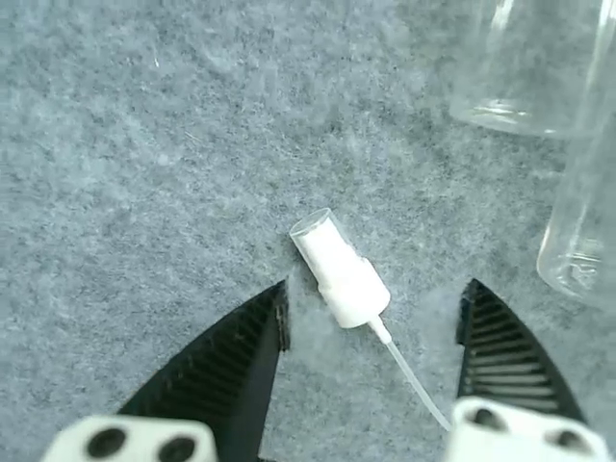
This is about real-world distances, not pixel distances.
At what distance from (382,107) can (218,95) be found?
2.23 inches

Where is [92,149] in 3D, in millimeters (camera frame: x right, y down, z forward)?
(-77, -29, 156)

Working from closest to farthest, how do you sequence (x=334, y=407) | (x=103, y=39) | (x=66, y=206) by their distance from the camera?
(x=103, y=39)
(x=66, y=206)
(x=334, y=407)

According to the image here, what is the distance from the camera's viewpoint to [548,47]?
14.2 centimetres

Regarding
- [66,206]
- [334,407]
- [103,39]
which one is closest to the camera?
[103,39]

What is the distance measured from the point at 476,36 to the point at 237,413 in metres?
0.132

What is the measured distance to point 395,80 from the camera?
0.146 metres

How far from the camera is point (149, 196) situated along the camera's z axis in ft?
0.533

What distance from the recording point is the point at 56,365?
192 mm

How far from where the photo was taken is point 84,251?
0.171 m

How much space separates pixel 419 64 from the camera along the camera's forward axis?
14.4 cm

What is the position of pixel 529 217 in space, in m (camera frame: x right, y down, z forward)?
(0.083, -0.005, 0.164)

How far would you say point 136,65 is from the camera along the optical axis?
0.145m

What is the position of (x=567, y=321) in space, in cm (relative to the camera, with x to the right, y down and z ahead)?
(10.8, 3.8, 18.1)

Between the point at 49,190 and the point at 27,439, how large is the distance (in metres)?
0.132

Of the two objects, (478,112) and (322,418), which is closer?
(478,112)

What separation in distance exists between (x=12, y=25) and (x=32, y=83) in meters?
0.019

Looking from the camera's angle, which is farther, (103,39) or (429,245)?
(429,245)

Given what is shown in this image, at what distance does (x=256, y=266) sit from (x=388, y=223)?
54 mm

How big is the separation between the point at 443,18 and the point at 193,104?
0.087 m

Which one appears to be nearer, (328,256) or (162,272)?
(328,256)

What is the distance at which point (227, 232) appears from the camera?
168mm

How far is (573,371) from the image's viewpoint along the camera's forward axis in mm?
191
